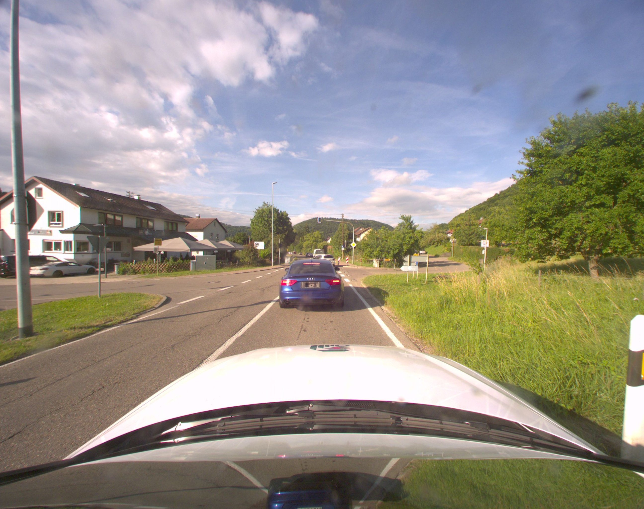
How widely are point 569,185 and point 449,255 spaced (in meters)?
48.3

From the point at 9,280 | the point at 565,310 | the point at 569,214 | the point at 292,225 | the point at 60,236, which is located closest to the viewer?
the point at 565,310

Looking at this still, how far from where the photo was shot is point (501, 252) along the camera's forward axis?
1124 inches

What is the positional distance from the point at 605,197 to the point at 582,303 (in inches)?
304

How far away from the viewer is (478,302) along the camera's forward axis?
5.98m

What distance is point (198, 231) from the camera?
1983 inches

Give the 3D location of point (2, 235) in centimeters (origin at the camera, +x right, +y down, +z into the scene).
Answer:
(-3633, -189, 2705)

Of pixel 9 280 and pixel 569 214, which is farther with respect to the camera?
pixel 9 280

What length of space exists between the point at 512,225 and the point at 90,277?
3260cm

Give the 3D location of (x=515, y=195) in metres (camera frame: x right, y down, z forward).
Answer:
(9.08, -2.74, 11.57)

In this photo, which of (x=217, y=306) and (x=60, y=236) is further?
(x=60, y=236)

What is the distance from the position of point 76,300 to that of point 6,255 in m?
31.8

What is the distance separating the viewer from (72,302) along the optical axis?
361 inches

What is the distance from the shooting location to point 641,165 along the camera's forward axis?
9899mm

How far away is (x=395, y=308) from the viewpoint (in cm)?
640

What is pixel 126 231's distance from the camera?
1197 inches

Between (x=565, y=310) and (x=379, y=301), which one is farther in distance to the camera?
(x=379, y=301)

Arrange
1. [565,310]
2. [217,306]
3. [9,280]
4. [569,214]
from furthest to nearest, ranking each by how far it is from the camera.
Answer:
[9,280] → [569,214] → [217,306] → [565,310]

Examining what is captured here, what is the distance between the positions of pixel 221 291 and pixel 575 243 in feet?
54.1

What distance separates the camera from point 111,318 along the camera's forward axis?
19.8ft

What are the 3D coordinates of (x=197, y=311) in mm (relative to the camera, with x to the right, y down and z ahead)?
(-3660, 1623, 6844)

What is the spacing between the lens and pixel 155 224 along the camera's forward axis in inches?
1401

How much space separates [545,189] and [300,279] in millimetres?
12791
